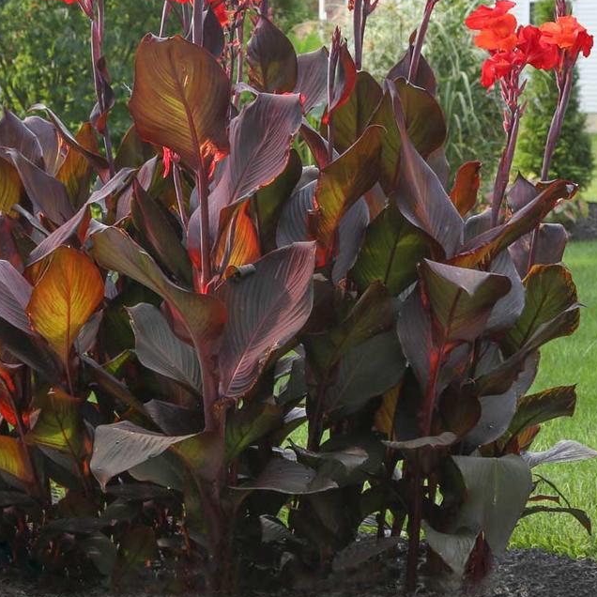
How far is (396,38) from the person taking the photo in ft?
35.7

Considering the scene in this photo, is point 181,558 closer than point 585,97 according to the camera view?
Yes

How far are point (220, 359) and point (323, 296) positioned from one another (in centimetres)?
28

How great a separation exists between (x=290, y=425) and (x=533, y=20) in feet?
50.7

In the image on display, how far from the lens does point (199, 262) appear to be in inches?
109

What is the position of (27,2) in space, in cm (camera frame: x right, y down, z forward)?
(-247, -270, 1113)

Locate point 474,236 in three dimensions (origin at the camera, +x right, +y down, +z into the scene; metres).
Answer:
(0.43, -0.15, 3.05)

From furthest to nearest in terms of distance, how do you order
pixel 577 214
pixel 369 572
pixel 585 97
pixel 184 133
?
pixel 585 97, pixel 577 214, pixel 369 572, pixel 184 133

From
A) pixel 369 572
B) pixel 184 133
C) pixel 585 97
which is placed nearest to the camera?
pixel 184 133

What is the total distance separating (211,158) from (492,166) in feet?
26.6

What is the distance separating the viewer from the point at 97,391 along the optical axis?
3002 millimetres

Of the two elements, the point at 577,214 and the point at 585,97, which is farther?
the point at 585,97

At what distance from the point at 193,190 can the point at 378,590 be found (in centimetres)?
109

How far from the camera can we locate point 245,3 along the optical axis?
10.5 ft

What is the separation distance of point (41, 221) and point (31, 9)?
8432mm

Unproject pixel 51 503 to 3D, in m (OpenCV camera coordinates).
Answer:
(-0.61, 0.51, 3.05)

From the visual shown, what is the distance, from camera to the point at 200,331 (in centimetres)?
258

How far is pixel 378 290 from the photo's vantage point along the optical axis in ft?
8.93

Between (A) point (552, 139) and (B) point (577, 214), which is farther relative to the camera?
(B) point (577, 214)

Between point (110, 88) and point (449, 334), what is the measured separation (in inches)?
39.3

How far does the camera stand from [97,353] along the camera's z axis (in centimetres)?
306

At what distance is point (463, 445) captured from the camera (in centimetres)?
289

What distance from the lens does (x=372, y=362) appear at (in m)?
2.82
